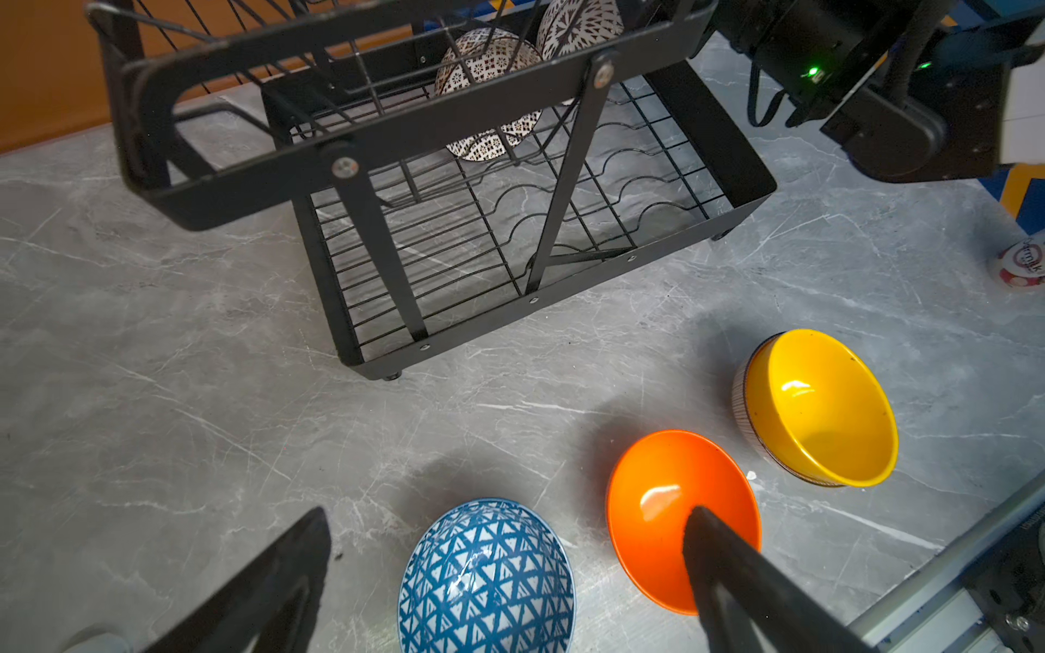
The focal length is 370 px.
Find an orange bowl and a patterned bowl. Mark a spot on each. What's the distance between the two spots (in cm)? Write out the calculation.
Orange bowl: at (672, 474), depth: about 29.8 cm
Patterned bowl: at (487, 579), depth: about 28.4 cm
Difference in the image plane: about 16.6 cm
Depth difference = 29.8 - 28.4 = 1.4 cm
Total distance = sqrt(difference in the image plane^2 + depth difference^2) = sqrt(16.6^2 + 1.4^2) = 16.7 cm
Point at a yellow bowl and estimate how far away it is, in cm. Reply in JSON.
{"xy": [811, 402], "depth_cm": 31.7}
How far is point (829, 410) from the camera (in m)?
0.309
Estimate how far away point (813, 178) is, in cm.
43.8
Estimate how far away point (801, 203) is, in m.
0.426
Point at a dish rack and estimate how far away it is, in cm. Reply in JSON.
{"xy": [448, 243], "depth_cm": 37.6}
